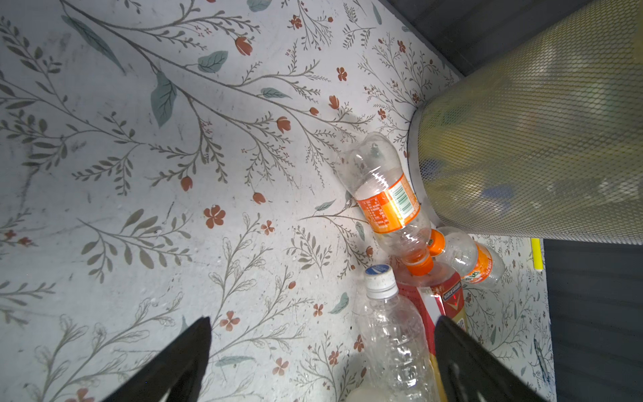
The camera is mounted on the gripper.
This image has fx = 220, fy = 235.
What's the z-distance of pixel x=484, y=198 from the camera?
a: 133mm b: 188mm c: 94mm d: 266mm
d

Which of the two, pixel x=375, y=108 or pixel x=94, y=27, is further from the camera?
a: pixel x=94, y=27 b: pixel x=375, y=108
b

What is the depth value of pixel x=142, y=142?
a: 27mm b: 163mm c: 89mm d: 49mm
b

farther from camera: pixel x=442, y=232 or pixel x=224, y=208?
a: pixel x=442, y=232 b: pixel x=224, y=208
a

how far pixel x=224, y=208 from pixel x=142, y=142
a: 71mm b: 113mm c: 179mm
a

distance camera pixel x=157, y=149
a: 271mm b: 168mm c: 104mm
b

